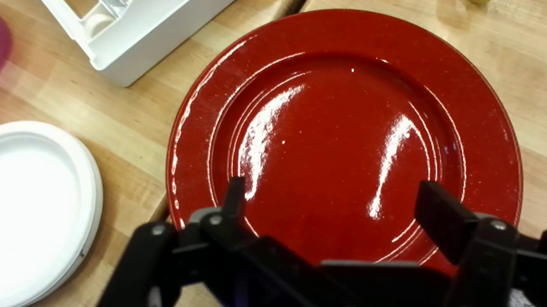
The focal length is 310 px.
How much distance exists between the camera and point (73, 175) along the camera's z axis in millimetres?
268

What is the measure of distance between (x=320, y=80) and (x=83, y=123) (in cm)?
22.3

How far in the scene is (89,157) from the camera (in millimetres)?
265

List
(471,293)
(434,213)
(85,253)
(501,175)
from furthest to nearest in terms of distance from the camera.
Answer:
(85,253), (501,175), (434,213), (471,293)

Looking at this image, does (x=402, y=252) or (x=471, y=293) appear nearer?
(x=471, y=293)

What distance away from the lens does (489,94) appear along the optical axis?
0.238 meters

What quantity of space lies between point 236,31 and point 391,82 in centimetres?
15.3

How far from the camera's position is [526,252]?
11.0cm

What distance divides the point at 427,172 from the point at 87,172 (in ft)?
0.894

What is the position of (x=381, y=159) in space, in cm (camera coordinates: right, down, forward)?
(8.6, 0.4, 25.2)

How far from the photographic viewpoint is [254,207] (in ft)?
0.827

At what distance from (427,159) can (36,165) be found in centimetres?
33.3

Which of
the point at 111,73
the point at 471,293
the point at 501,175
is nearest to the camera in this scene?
the point at 471,293

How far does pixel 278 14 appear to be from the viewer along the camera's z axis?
0.305 meters

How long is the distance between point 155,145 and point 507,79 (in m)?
0.305

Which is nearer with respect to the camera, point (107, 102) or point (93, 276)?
point (93, 276)

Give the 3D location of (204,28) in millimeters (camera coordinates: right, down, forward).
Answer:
(-68, -123, 307)

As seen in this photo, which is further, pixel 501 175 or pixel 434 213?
pixel 501 175

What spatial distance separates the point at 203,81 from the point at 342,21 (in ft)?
0.427

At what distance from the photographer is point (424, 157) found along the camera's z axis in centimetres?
24.8

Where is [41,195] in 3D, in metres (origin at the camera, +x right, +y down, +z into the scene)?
(-0.201, 0.037, 0.272)

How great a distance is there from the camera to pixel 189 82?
0.964 feet

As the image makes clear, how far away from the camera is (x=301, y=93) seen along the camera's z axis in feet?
0.900
